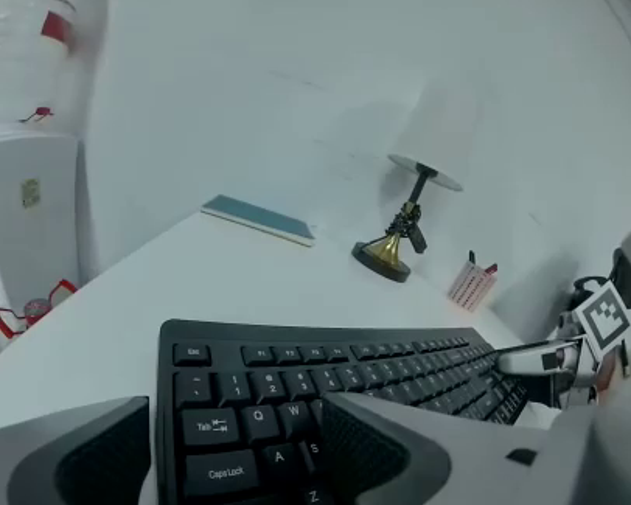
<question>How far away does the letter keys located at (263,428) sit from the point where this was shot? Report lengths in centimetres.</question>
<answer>Depth: 7.9 centimeters.</answer>
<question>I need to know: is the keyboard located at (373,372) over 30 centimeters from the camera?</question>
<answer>no</answer>
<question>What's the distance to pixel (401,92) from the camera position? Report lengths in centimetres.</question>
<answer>49.1 centimeters, roughly.</answer>
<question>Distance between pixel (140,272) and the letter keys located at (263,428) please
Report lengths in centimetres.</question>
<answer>~17.7 centimeters</answer>
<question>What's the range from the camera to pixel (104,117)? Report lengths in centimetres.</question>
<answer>Close to 40.1 centimeters.</answer>
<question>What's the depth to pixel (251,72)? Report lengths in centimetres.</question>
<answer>About 43.8 centimeters.</answer>
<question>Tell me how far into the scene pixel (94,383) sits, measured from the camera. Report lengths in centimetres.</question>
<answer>7.8 centimeters or so.</answer>
